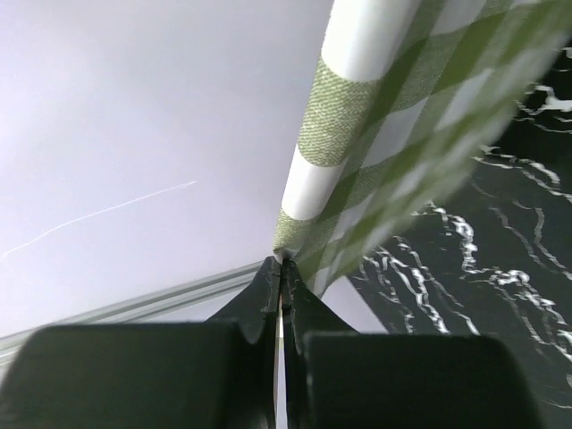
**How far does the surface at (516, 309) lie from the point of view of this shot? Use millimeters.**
I'd estimate 350 mm.

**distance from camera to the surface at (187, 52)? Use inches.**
About 15.2 in from the camera.

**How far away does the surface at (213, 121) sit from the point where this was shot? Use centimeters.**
Depth: 45.6 cm.

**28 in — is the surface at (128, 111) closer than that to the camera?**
yes

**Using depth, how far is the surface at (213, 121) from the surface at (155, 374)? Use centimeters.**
I'd say 45.3 cm.

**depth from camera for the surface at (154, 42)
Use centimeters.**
That's 36.5 cm.

